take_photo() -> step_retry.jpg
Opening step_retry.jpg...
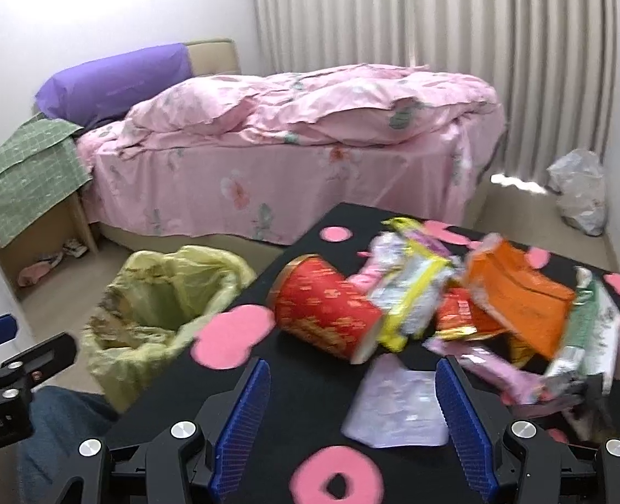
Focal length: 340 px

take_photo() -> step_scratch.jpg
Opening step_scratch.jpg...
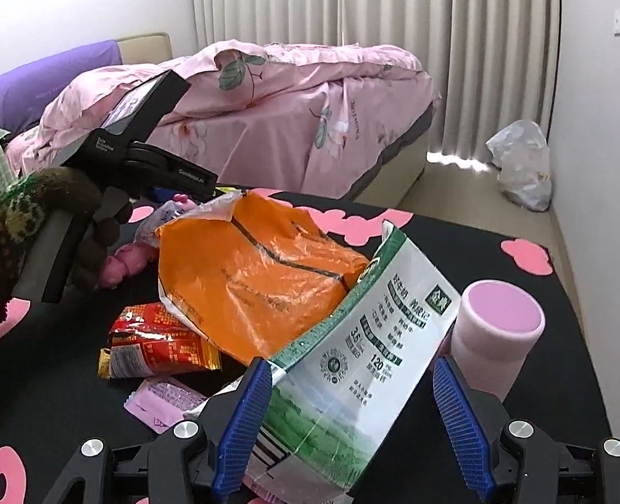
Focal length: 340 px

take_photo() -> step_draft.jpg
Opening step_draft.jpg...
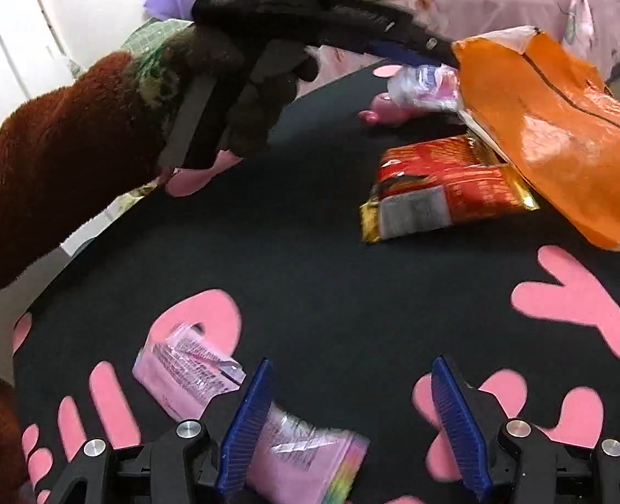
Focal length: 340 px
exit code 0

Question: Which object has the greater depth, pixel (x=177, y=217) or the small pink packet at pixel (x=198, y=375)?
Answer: Pixel (x=177, y=217) is further away.

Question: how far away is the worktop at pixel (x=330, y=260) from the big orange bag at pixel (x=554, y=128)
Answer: I get 13.7 centimetres.

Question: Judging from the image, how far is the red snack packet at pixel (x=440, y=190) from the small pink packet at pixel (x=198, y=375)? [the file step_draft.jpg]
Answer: About 14.1 centimetres.

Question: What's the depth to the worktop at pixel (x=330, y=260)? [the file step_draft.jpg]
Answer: The camera is 16.8 centimetres from the worktop at pixel (x=330, y=260).

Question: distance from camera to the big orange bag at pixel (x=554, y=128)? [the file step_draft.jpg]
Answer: The camera is 13.1 centimetres from the big orange bag at pixel (x=554, y=128).

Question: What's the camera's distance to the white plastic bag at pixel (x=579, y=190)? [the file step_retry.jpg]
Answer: Close to 132.2 centimetres.

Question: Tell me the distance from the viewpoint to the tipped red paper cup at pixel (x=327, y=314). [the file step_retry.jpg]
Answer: I'd estimate 26.1 centimetres.

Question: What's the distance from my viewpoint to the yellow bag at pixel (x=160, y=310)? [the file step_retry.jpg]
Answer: I'd say 48.9 centimetres.

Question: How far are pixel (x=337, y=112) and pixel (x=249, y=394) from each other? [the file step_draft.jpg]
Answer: Around 26.1 centimetres.

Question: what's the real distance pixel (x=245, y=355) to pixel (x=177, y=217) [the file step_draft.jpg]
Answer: My estimate is 13.4 centimetres.

